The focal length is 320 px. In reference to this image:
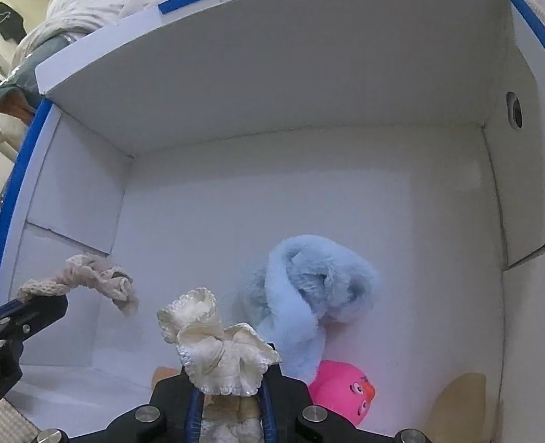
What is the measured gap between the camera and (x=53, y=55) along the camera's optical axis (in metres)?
0.215

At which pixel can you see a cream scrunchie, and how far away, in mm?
(220, 344), 97 mm

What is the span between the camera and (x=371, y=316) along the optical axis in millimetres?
181

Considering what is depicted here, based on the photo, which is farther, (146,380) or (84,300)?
(84,300)

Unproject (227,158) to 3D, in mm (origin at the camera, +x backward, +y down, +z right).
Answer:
(-264, -54, -37)

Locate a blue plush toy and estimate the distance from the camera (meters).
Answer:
(309, 292), 0.140 meters

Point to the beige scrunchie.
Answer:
[96, 279]

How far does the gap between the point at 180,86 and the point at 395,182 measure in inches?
6.47

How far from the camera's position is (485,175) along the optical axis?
18.6cm

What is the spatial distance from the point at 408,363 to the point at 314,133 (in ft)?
0.577

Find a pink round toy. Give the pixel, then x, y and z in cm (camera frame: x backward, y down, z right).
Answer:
(345, 389), at (-13.7, 7.9, 3.8)

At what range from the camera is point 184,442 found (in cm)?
6.2

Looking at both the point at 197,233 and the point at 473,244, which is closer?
the point at 473,244

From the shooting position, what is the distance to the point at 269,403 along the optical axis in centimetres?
8.0

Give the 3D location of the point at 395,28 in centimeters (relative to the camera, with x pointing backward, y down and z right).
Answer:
(-14.8, -11.0, 7.1)

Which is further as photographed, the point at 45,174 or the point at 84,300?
the point at 84,300

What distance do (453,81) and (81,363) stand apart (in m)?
0.365

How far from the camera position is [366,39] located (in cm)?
16.0

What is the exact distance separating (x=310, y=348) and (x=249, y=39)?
0.575 feet

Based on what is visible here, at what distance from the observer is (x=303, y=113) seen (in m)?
0.233

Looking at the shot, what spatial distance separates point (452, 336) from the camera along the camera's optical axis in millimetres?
160
